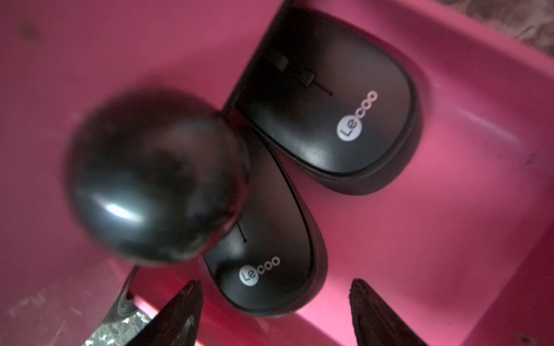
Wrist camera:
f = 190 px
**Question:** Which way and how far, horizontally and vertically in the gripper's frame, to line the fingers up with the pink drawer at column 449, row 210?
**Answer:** right by 9.9cm, up by 2.3cm

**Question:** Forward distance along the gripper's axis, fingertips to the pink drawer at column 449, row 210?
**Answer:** about 2.9cm

